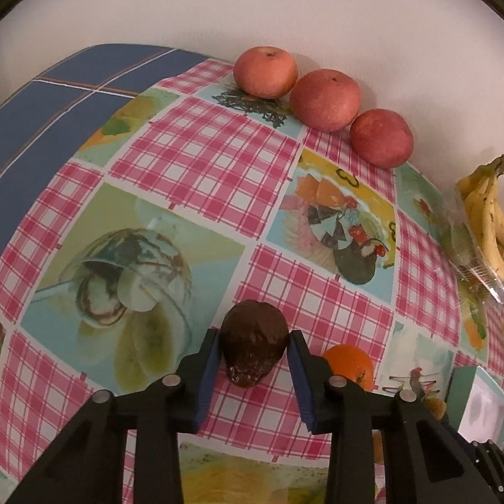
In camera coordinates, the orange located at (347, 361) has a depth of 116 mm.
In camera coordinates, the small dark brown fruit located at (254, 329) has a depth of 103 mm.
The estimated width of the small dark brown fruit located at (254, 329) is 31 mm.
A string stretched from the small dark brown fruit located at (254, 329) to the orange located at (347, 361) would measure 57 mm.
